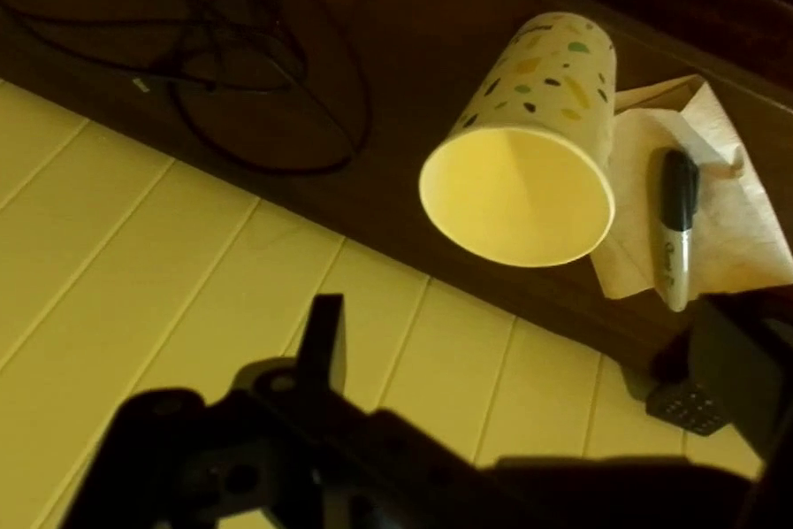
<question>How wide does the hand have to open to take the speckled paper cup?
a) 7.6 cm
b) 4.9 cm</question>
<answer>a</answer>
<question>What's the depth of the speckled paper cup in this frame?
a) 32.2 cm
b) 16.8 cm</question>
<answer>a</answer>
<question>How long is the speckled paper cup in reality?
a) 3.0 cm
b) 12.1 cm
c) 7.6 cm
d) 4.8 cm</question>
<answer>b</answer>
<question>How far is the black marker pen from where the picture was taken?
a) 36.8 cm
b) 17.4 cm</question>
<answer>a</answer>
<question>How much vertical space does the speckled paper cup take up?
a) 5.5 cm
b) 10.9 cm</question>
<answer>b</answer>
